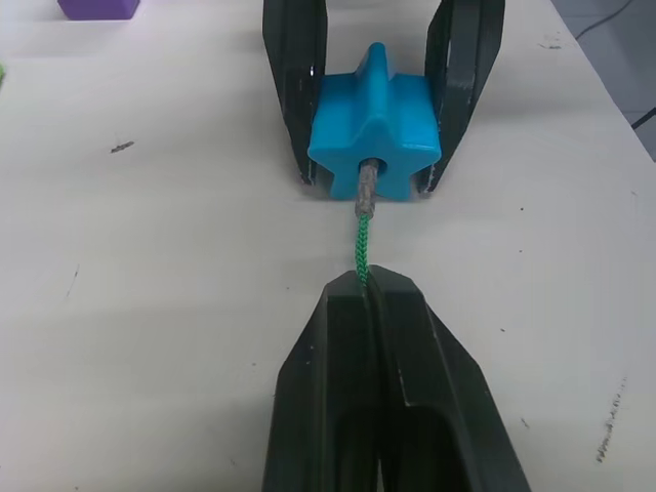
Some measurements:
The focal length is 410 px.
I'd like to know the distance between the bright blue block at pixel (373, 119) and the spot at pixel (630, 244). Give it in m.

0.08 meters

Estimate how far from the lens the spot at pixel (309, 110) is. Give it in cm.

10 centimeters

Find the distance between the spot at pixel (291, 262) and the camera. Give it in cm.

11 centimeters

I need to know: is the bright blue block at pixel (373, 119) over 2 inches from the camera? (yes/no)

yes

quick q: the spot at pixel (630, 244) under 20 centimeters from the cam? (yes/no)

yes

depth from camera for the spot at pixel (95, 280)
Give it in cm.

11 centimeters

